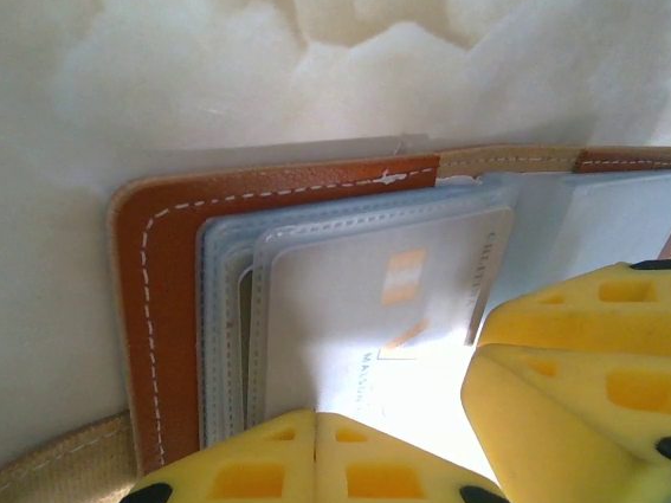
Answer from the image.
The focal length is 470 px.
Looking through the camera, the surface at 594,10 is about 0.100 m away.
Along the camera's viewing axis, the surface at 354,167 is 0.076 m out.
The distance between the camera and the surface at 231,178 comes out to 0.066 m.
From the lens, the surface at 84,193 is about 0.057 m away.
In this image, the depth of the surface at 384,208 is roughly 0.078 m.
